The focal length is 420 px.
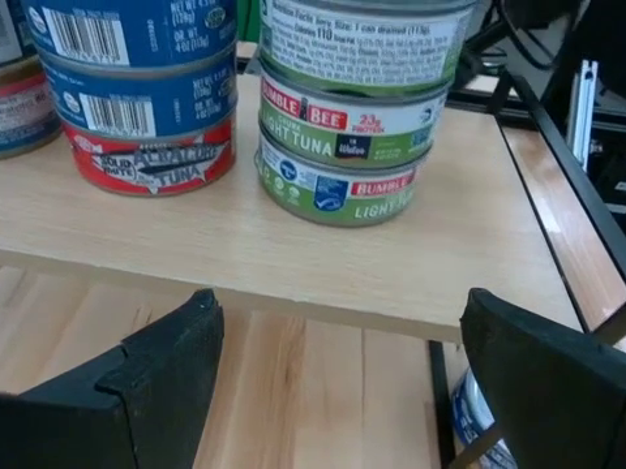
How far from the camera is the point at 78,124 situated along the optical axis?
0.192 metres

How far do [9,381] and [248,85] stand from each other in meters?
0.286

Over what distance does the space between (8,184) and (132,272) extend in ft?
0.310

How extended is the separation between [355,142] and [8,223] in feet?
0.545

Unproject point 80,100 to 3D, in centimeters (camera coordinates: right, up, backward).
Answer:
(-10.2, 5.8, -18.2)

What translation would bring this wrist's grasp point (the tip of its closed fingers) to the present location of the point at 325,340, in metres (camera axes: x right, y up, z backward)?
(0.003, -0.071, -0.252)

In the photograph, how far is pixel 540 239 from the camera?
23.2 centimetres

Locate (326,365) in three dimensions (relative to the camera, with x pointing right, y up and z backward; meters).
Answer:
(0.011, -0.107, -0.344)

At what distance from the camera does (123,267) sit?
0.604 feet

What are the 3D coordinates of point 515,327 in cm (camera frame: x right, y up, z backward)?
(4.0, -1.8, -8.3)

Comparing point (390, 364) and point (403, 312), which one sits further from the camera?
point (390, 364)

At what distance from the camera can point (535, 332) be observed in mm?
79

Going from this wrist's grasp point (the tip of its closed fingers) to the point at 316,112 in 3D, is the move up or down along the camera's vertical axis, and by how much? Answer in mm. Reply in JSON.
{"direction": "up", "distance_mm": 72}

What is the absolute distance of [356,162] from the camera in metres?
0.193

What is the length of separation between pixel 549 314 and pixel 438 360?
0.183 metres

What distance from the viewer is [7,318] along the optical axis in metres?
0.336

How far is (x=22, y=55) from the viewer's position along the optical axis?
209 mm

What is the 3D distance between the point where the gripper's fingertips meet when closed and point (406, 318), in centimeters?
8.2

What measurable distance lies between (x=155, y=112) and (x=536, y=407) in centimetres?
17.9

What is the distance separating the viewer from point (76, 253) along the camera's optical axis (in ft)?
0.611

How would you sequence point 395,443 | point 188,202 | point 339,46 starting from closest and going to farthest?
point 339,46 < point 188,202 < point 395,443

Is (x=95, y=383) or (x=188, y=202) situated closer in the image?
(x=95, y=383)

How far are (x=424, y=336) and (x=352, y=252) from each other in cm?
5.2

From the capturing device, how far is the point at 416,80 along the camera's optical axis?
0.171 metres

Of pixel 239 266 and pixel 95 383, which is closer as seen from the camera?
pixel 95 383

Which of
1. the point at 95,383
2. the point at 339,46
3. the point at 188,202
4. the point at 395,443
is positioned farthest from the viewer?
the point at 395,443

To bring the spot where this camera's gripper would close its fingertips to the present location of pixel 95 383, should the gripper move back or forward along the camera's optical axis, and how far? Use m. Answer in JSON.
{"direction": "back", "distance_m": 0.049}
